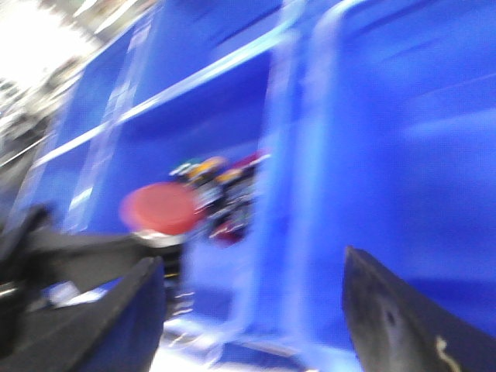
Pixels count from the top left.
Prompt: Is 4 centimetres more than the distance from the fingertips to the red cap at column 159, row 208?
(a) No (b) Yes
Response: (a)

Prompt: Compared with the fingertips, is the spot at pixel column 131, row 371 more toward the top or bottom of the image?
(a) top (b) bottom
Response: (b)

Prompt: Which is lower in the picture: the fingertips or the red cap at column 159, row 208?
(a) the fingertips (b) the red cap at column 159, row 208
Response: (a)

